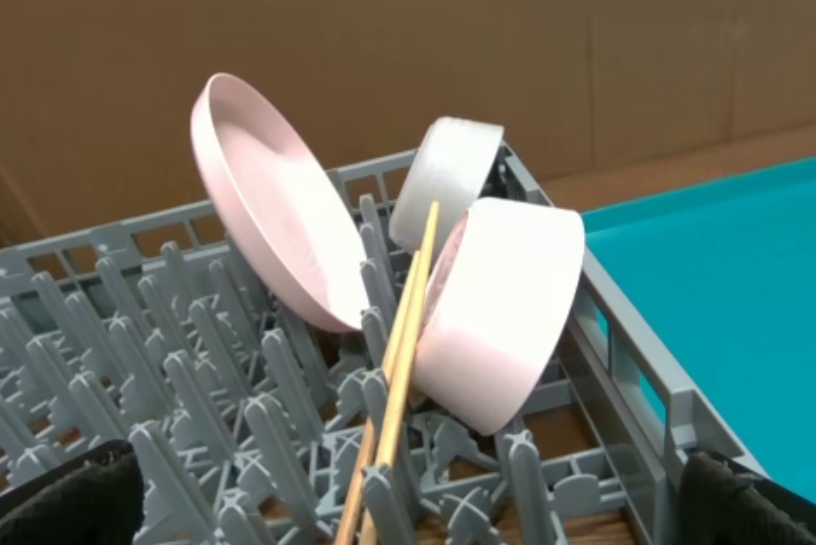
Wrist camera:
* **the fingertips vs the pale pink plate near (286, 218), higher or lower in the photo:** lower
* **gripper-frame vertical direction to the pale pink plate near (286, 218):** down
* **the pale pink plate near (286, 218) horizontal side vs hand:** left
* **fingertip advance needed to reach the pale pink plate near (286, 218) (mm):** 292
